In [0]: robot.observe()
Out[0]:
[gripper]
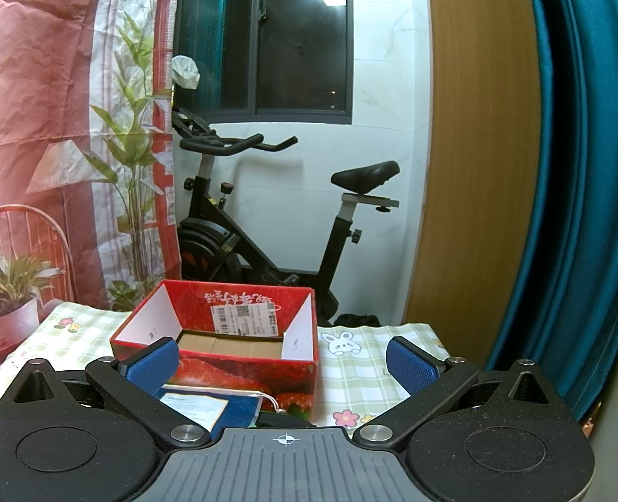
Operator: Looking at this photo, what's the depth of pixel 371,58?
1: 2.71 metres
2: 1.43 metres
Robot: 2: 1.43 metres
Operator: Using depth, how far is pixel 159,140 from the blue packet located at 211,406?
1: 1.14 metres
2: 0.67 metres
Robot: 1: 1.14 metres
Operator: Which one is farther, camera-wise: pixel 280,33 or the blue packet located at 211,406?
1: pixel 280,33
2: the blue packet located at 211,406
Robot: 1: pixel 280,33
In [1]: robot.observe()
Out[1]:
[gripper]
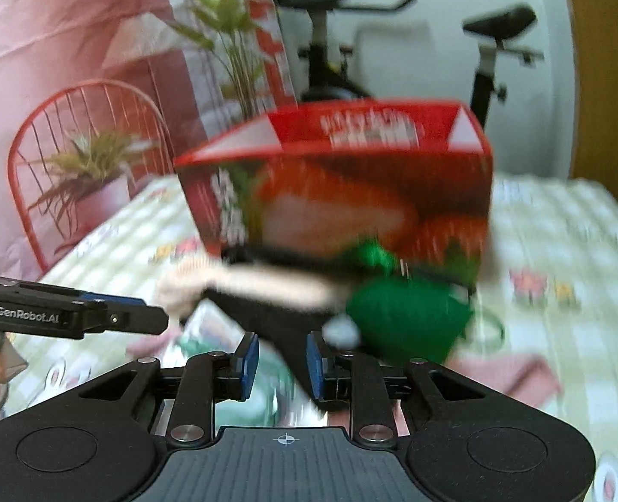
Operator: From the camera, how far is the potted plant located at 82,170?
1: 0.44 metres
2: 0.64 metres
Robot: 2: 0.64 metres
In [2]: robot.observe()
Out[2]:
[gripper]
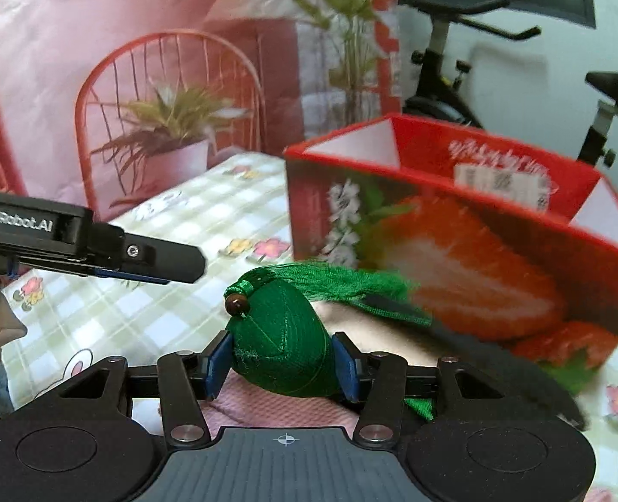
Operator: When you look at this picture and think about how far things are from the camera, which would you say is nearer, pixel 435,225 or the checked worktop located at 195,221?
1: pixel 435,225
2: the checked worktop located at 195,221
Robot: 1: pixel 435,225
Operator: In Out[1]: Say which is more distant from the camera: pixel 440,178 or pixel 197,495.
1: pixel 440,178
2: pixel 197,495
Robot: 1: pixel 440,178
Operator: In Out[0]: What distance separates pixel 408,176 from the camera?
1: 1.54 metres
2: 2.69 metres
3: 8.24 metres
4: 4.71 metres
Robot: 1: 1.54 metres
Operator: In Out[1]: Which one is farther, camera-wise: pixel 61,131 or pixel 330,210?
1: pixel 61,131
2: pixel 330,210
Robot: 1: pixel 61,131
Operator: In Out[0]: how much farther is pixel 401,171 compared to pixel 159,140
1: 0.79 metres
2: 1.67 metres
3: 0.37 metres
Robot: 3: 0.37 metres
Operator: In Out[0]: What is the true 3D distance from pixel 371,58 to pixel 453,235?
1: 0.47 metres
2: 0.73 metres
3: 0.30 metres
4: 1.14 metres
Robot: 4: 1.14 metres
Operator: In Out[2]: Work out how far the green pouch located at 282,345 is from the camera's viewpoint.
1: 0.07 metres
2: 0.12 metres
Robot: 2: 0.12 metres
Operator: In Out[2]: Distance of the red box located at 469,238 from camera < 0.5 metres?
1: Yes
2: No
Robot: 1: Yes
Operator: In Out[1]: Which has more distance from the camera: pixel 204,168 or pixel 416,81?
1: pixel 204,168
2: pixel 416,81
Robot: 2: pixel 416,81
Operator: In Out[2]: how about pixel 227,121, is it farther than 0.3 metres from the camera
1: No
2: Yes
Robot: 2: Yes
